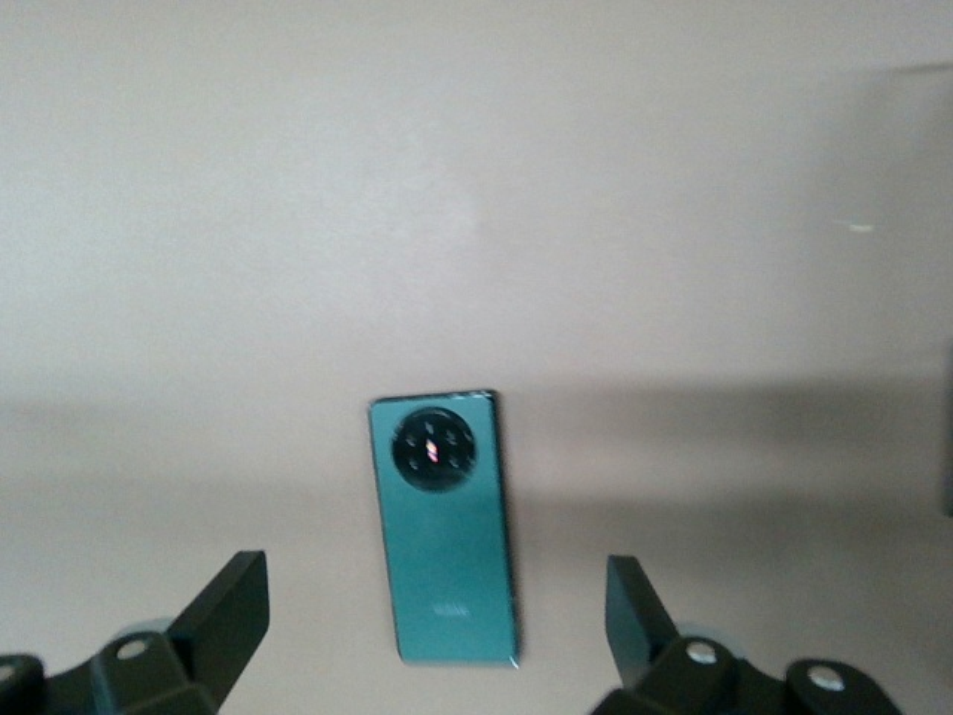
the green phone - width: 2.8 inches
the green phone maximum length: 6.1 inches
